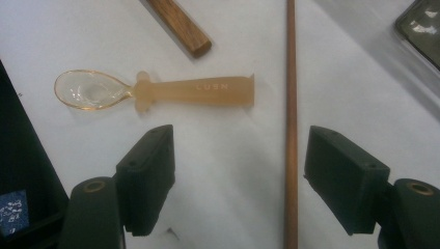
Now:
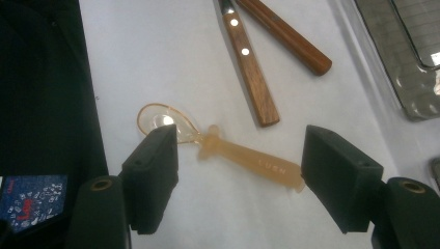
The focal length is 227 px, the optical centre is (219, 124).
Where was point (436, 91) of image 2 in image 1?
out of view
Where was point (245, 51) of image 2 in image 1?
out of view
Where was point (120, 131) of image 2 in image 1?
[52, 117]
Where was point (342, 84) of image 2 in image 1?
out of view
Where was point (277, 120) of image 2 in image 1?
[208, 44]
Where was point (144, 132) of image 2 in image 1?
[76, 109]
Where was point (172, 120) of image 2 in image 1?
[102, 87]
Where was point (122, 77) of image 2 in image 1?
[40, 65]
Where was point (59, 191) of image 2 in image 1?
[19, 208]
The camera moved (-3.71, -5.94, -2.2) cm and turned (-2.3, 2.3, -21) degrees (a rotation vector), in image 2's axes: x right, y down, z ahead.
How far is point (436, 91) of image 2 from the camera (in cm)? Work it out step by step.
Match in image 1: out of view, so can't triangulate
Depth: about 15.6 cm
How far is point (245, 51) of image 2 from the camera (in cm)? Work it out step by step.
Match in image 1: out of view, so can't triangulate
Depth: about 17.9 cm
